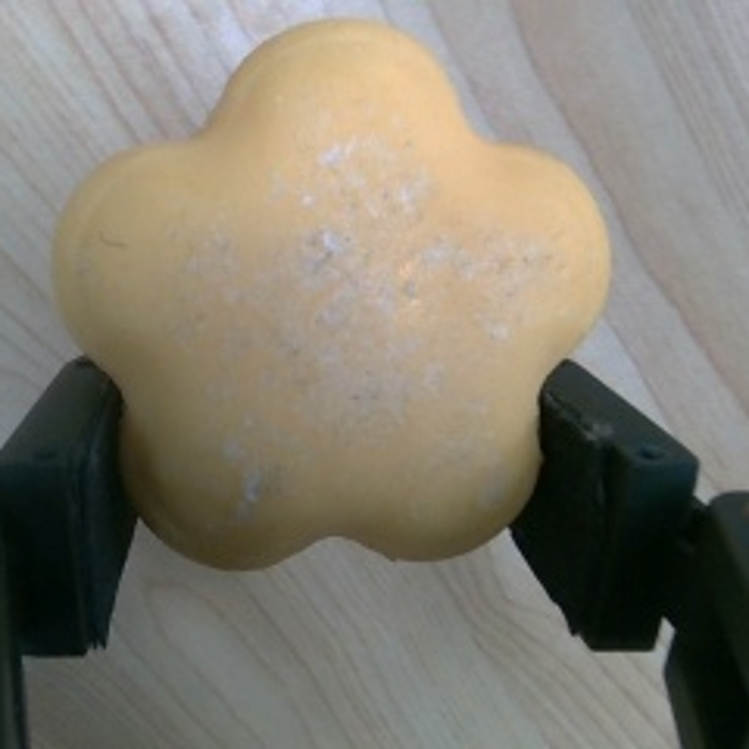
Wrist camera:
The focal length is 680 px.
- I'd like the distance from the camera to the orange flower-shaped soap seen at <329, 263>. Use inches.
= 2.6
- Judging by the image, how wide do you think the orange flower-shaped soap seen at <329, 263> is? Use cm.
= 5.8
